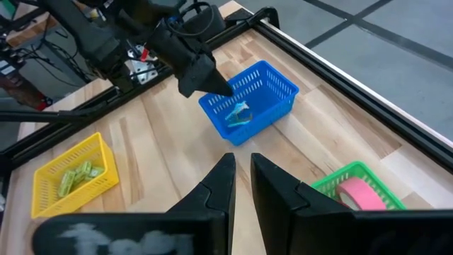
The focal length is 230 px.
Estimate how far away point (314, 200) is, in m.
0.065
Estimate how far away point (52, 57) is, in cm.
145.4
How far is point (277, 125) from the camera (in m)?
0.429
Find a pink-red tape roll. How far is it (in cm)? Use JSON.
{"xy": [357, 191], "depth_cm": 27.1}
